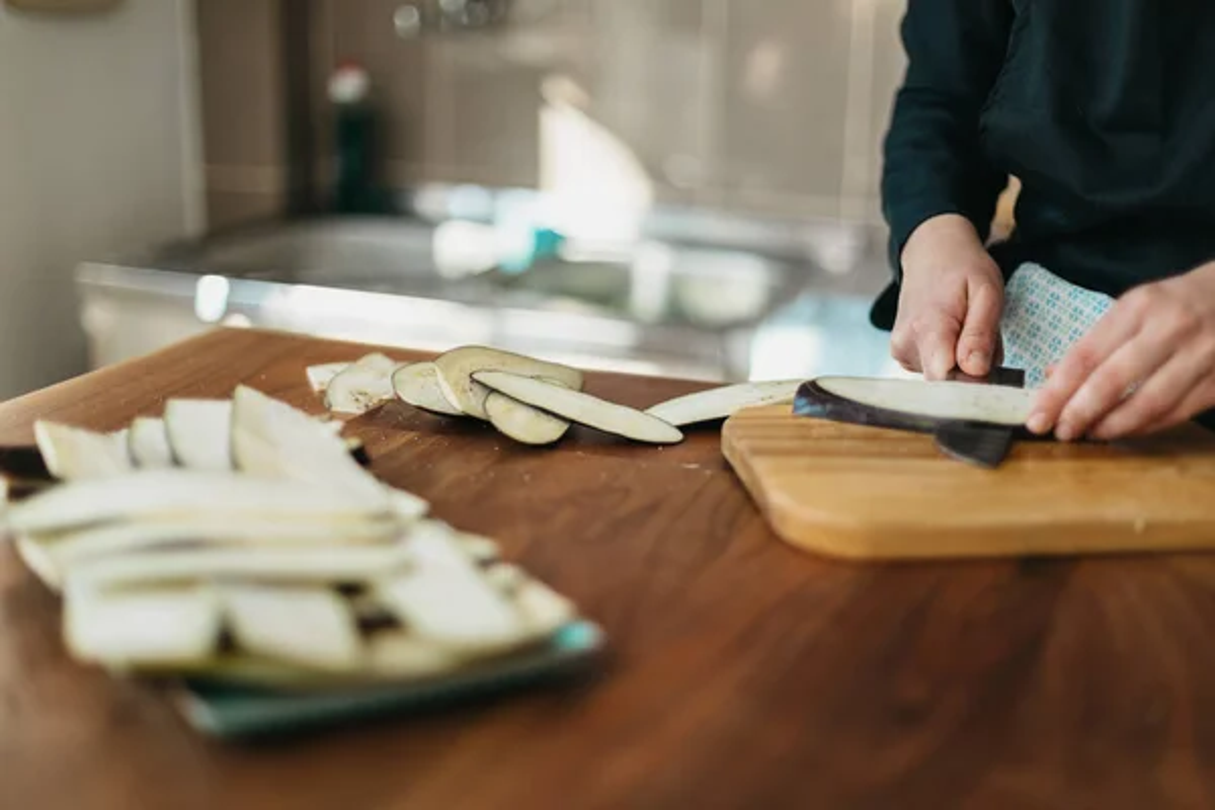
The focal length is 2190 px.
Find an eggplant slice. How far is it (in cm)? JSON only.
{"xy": [914, 403], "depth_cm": 148.9}
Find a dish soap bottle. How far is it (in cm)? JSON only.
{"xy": [355, 142], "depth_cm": 312.5}
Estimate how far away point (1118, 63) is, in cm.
159.9
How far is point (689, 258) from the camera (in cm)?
283.9
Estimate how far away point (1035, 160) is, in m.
1.666
